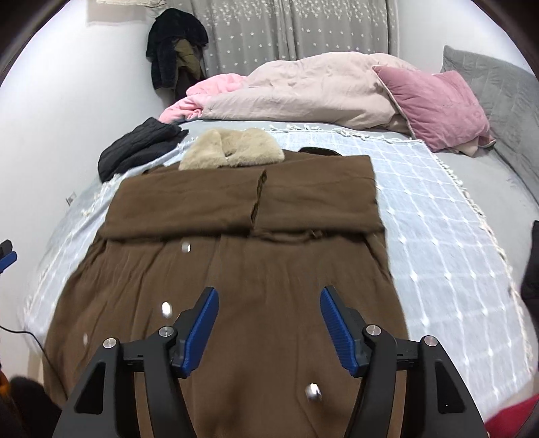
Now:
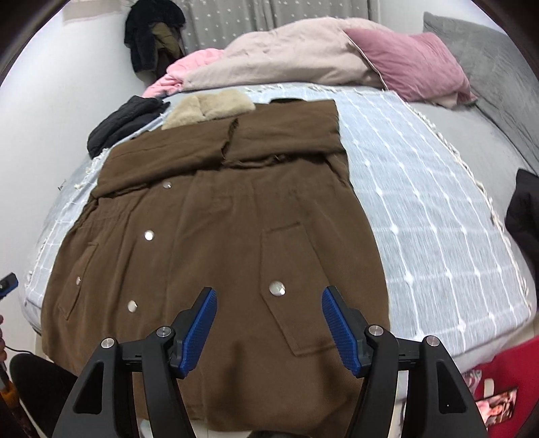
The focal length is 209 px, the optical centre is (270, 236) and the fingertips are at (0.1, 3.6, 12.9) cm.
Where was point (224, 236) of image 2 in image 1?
[256, 330]
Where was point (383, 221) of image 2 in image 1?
[416, 313]
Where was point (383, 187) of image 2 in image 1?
[418, 271]
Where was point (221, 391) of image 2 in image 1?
out of view
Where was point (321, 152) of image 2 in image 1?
[362, 232]
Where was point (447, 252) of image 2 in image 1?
[468, 338]
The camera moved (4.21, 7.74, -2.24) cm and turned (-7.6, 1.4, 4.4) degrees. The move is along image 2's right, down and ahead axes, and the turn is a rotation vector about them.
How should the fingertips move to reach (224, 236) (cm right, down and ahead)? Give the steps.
Match in image 1: (256, 330)
Lens distortion: too large to triangulate
Depth by eye ≈ 24.4 cm
Right of the camera = (x - centre x) * depth / focal length = (224 - 270) * 24.4 / 209 = -5.4 cm
Down from the camera = (y - centre y) * depth / focal length = (236 - 236) * 24.4 / 209 = 0.0 cm
Offset = (right, down, depth) - fingertips = (-5.4, 0.0, 24.4) - (0.1, 3.6, 12.9) = (-5.5, -3.6, 11.5) cm
Is that point where the fingertips would close? no
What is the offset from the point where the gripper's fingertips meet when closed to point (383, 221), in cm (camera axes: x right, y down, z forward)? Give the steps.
Match in image 1: (416, 313)
Lens distortion: too large to triangulate
Depth by eye ≈ 24.7 cm
Right of the camera ≈ 14.9 cm
Down from the camera ≈ -1.9 cm
Offset = (right, down, depth) - fingertips = (14.9, -1.9, 24.7) - (0.1, 3.6, 12.9) = (14.8, -5.5, 11.8) cm
Is that point where the fingertips would close? no
